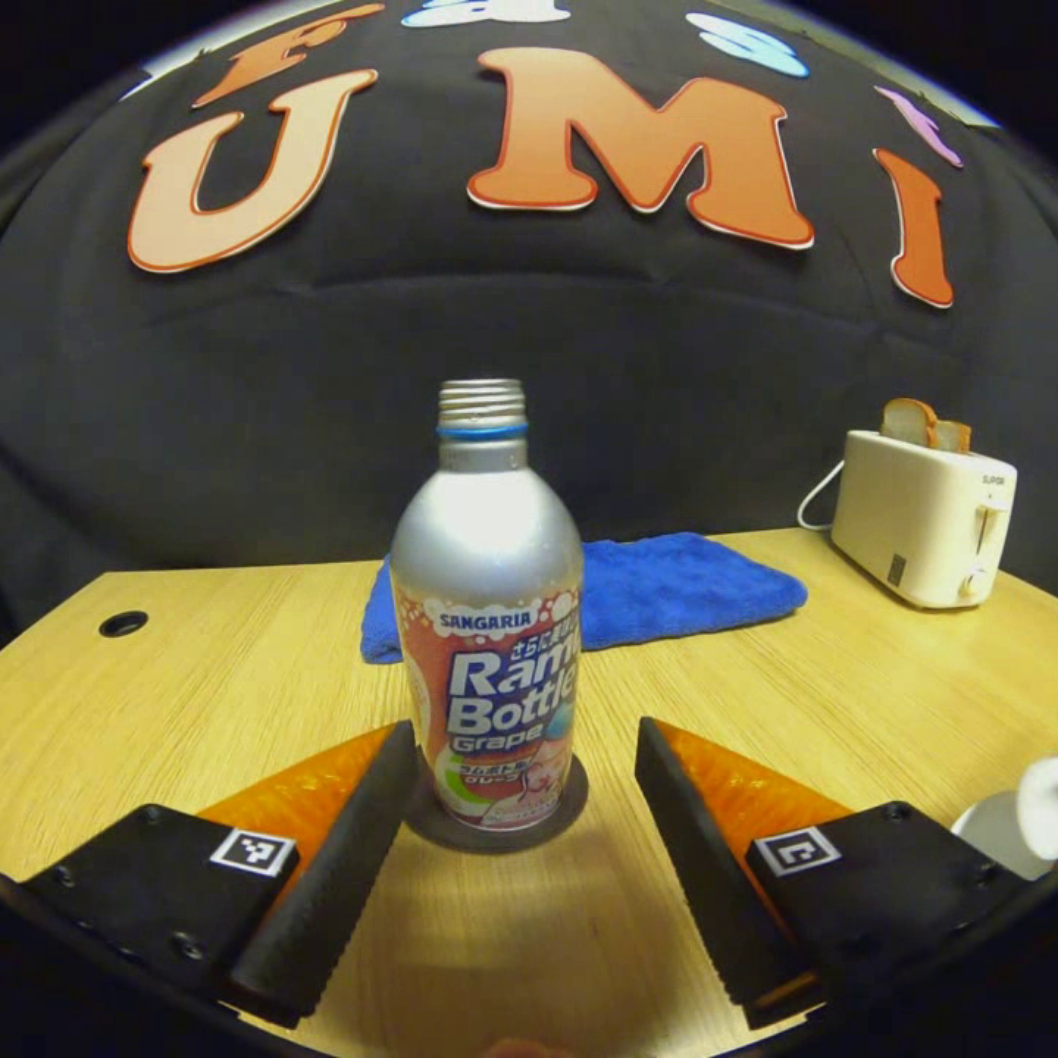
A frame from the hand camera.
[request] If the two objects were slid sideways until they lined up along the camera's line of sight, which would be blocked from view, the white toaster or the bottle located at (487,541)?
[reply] the white toaster
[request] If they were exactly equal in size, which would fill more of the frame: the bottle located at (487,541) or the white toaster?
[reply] the bottle
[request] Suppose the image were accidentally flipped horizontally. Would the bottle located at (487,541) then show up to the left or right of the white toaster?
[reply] right
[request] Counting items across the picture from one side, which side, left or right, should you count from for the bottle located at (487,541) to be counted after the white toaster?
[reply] right
